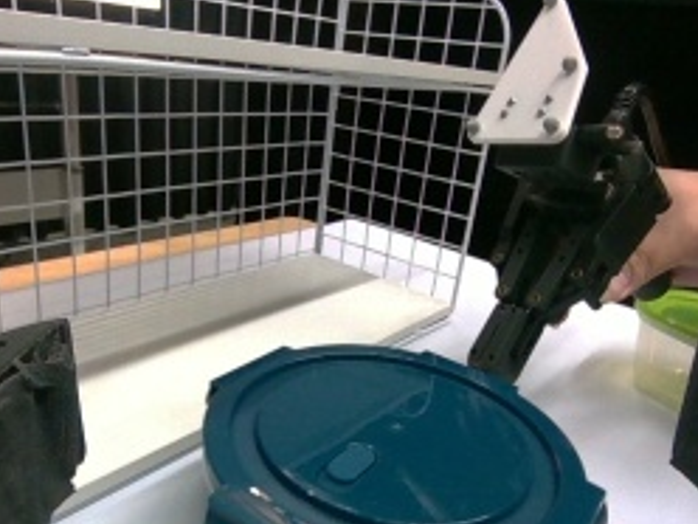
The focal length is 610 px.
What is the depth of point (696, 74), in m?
1.055
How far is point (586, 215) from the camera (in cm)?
29.6
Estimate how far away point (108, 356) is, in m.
0.377
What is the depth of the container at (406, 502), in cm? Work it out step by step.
Physical size ~ 13.6 cm
Opposite edges: (209, 504), (603, 504)
Apparent size = 603 - 209 = 394 px
Depth = focal length * physical size / apparent size = 610 * 13.6 / 394 = 21.1 cm
